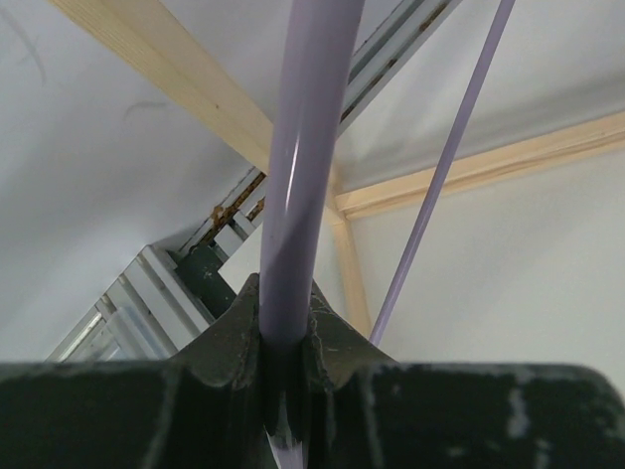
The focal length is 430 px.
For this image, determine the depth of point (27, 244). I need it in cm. approx. 33.2 cm
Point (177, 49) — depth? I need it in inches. approx. 5.6 in
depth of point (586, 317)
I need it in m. approx. 0.310 m
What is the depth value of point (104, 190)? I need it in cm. approx. 35.1 cm
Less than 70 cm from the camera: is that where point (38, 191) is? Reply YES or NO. YES
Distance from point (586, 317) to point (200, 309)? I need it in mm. approx. 318 mm
